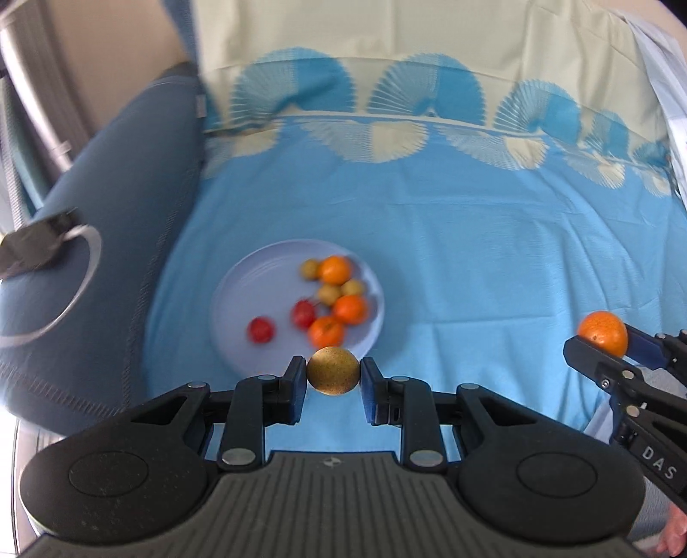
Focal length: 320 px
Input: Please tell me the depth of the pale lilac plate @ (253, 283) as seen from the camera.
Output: 39.0 cm
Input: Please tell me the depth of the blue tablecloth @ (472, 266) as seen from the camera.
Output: 41.4 cm
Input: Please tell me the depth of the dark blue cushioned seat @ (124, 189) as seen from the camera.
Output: 33.9 cm
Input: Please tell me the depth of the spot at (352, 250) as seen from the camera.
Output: 43.4 cm
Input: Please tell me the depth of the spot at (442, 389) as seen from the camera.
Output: 32.0 cm
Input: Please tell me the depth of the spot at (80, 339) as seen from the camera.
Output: 23.6 cm
